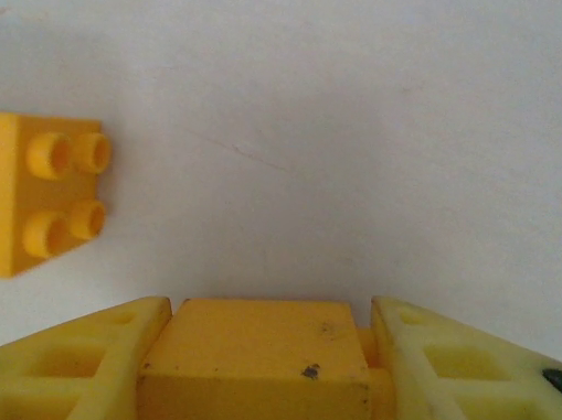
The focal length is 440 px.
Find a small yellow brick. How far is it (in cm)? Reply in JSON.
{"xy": [253, 357], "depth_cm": 7.4}
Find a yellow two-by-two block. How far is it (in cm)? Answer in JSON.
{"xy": [10, 192], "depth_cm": 7.9}
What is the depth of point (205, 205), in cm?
10.7
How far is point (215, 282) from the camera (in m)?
0.108
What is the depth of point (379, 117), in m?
0.100
